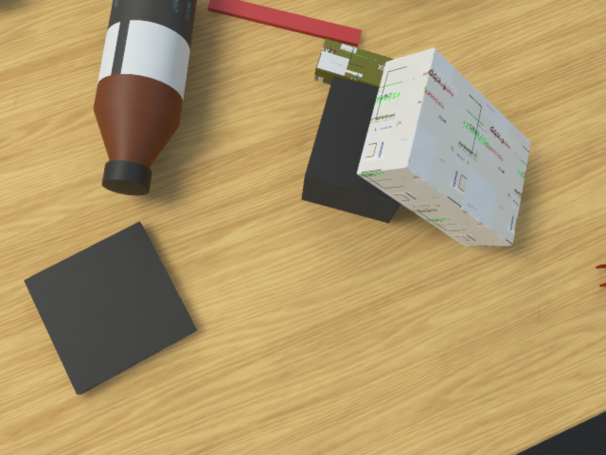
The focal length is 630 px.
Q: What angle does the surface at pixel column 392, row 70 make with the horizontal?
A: 49°
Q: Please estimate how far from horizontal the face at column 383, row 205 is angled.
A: 90°
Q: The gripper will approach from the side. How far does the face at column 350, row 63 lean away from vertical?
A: 90°
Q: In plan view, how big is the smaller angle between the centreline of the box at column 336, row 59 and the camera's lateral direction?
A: 17°
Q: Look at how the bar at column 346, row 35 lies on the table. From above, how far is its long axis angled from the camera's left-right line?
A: 14°
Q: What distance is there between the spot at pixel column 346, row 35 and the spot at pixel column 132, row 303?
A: 0.249 m
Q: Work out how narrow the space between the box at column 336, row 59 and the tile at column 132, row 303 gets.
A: 0.163 m
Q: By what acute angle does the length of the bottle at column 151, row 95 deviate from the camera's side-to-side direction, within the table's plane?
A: 86°
